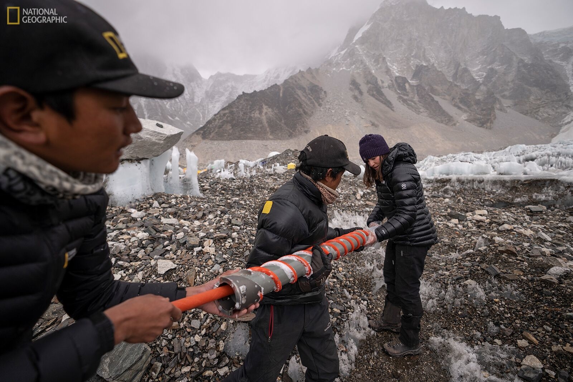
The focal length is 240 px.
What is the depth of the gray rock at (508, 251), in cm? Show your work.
Edges: (497, 248), (517, 252)
Real size ≈ 37.2 cm
Size in the image = √((517 - 497)² + (252 - 248)²) = 20 px
Distance = focal length · real size / size in the image = 240 · 37.2 / 20 = 446.4 cm
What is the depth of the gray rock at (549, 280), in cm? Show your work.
Edges: (538, 278), (559, 282)
Real size ≈ 32.0 cm
Size in the image = √((559 - 538)² + (282 - 278)²) = 21 px
Distance = focal length · real size / size in the image = 240 · 32.0 / 21 = 365.7 cm
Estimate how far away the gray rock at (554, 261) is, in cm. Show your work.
Edges: (542, 261), (563, 262)
Real size ≈ 34.5 cm
Size in the image = √((563 - 542)² + (262 - 261)²) = 21 px
Distance = focal length · real size / size in the image = 240 · 34.5 / 21 = 394.3 cm
